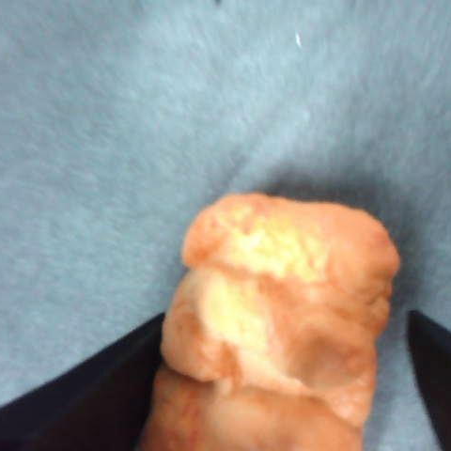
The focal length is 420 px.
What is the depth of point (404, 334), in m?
0.134
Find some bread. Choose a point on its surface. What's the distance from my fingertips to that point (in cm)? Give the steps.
Where the fingertips would meet: pixel (290, 325), depth ≈ 12.3 cm
Bread: pixel (276, 317), depth ≈ 9.5 cm
Forward = object depth − fingertip depth = 9.5 − 12.3 = -2.8 cm
Right of the fingertips ≈ -0.3 cm
Down from the fingertips ≈ -0.9 cm
Straight-line distance = √(forward² + right² + down²) = √((-2.8)² + (-0.3)² + (-0.9)²) = 3.0 cm
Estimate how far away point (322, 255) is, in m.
0.100
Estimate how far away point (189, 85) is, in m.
0.144
